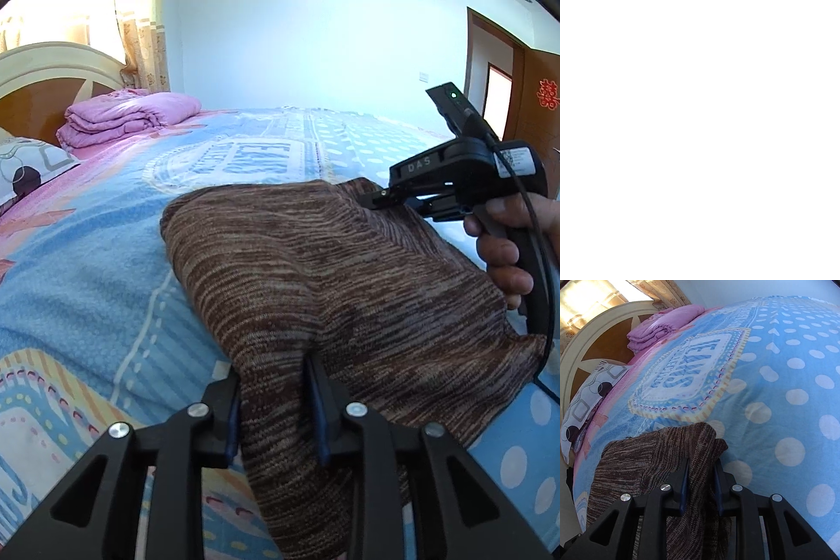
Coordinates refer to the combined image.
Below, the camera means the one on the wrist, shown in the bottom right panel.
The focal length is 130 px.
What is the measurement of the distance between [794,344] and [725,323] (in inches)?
10.99

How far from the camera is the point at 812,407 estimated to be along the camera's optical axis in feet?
0.353

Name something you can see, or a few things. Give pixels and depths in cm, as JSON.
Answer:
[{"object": "bedspread", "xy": [785, 387], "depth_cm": 13.8}]

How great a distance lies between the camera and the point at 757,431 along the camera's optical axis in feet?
0.416

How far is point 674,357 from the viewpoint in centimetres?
35.1

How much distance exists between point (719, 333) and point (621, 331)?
3.120 feet

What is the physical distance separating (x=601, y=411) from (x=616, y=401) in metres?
0.140

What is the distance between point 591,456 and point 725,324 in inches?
22.89

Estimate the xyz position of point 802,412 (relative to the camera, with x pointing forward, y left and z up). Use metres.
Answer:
(0.112, -0.111, 0.010)

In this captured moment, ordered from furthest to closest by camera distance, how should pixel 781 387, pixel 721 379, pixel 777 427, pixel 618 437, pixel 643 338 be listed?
pixel 643 338
pixel 618 437
pixel 721 379
pixel 781 387
pixel 777 427

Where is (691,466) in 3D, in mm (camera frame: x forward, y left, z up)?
(98, 7, -36)

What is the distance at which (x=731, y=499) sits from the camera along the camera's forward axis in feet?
0.221

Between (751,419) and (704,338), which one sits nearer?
(751,419)

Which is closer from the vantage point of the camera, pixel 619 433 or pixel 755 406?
pixel 755 406

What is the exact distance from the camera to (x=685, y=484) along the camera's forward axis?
8.0 centimetres

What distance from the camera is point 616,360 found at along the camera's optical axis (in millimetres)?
806

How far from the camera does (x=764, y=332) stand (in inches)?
8.99

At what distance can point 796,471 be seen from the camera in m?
0.086
